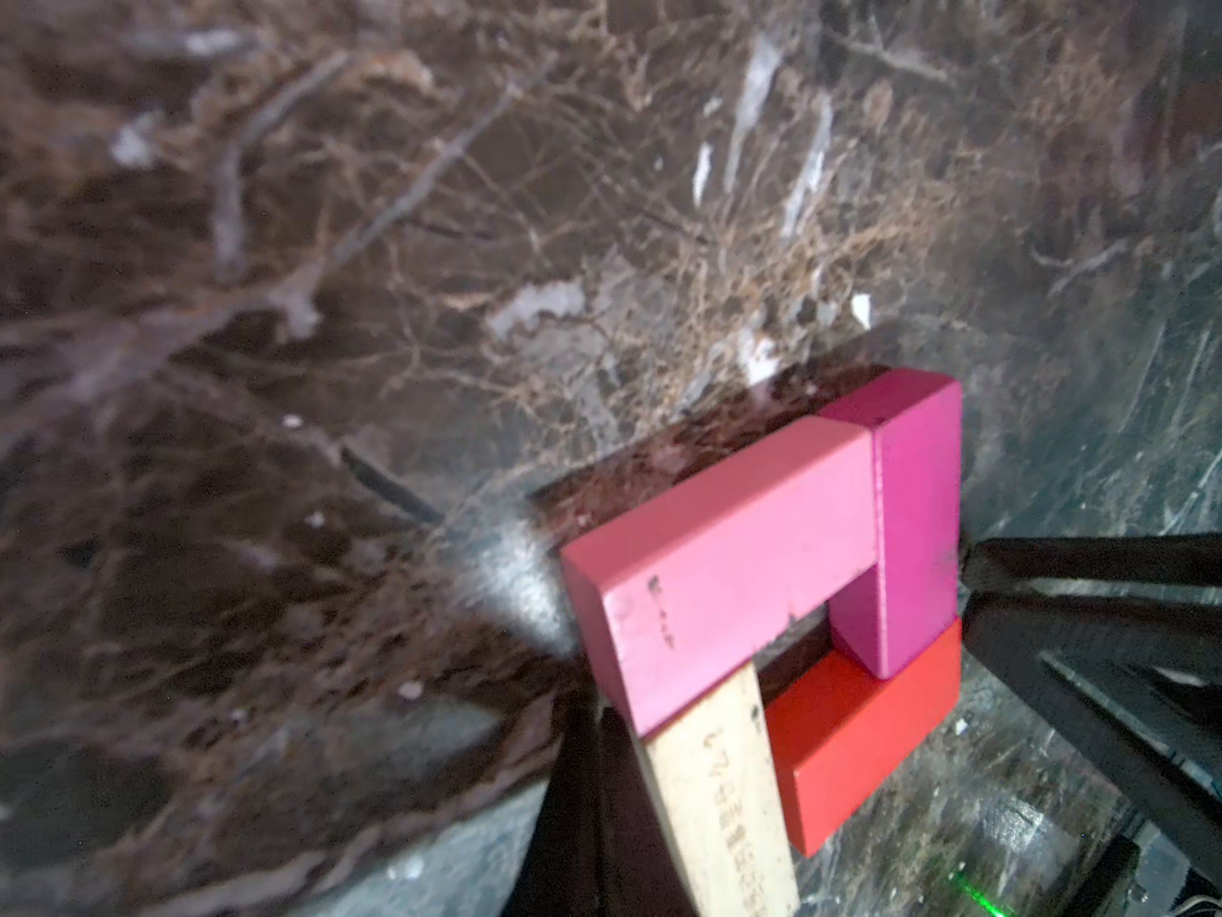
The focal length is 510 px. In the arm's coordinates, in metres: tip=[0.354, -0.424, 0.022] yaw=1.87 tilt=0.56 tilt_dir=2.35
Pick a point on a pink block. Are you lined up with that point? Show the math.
Pink block: at (728, 557)
Where the gripper would land: (585, 727)
Gap right in the picture ≈ 0.018 m
Gap up in the picture ≈ 0.034 m
Picture right, in the arm's axes = (cos(yaw), sin(yaw)) = (cos(1.87), sin(1.87)) = (-0.295, 0.956)
Picture up, in the arm's axes = (-sin(yaw), cos(yaw)) = (-0.956, -0.295)
Move = gap right × picture right + gap up × picture up = 0.018 × (-0.295, 0.956) + 0.034 × (-0.956, -0.295) = (-0.038, 0.007) m
Goal = tip + move = (0.354, -0.424) + (-0.038, 0.007) = (0.316, -0.417) m
Distance to move = √((-0.038)² + 0.007²) = 0.039 m
Lined up (within 0.02 m)? 0.039 ≥ 0.02, so no
